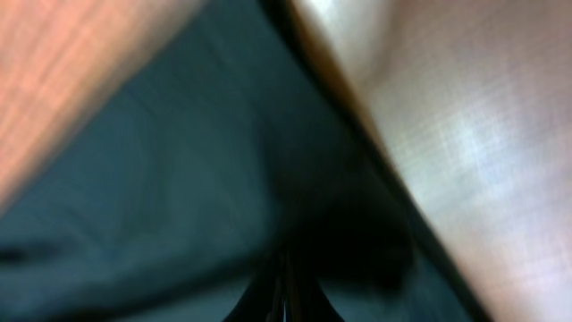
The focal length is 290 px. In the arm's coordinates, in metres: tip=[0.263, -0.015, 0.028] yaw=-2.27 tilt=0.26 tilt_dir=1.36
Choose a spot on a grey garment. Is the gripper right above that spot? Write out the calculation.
Grey garment: at (215, 155)
Going straight down, the gripper lands at: (303, 195)
Gap right in the image ≈ -0.039 m
Gap up in the image ≈ 0.014 m
Image right, in the arm's axes = (cos(yaw), sin(yaw)) = (cos(-2.27), sin(-2.27)) = (-0.644, -0.765)
Image up, in the arm's axes = (-sin(yaw), cos(yaw)) = (0.765, -0.644)
Move = gap right · image right + gap up · image up = -0.039 · (-0.644, -0.765) + 0.014 · (0.765, -0.644) = (0.036, 0.021) m
Goal = tip + move = (0.263, -0.015) + (0.036, 0.021) = (0.299, 0.006) m
Length of the move = √(0.036² + 0.021²) = 0.042 m
Lined up (within 0.02 m)? 0.042 ≥ 0.02, so no
